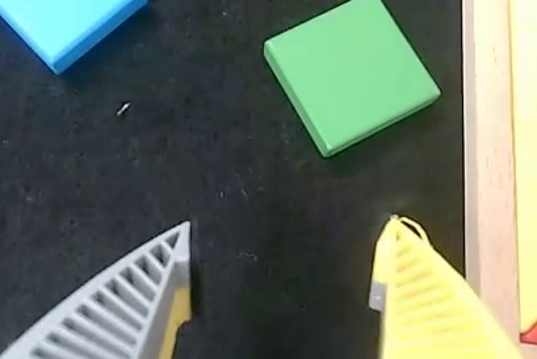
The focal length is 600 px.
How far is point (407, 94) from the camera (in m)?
0.157
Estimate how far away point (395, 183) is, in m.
0.160
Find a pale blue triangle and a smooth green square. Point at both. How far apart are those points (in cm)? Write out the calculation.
Pale blue triangle: at (63, 16), depth ≈ 16.3 cm
Smooth green square: at (352, 70), depth ≈ 15.9 cm
Offset in the image plane ≈ 7.9 cm
Depth offset = 16.3 − 15.9 = 0.4 cm
Straight-line distance = √(offset in the image plane² + depth offset²) = √(7.9² + 0.4²) = 7.9 cm
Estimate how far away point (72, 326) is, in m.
0.100
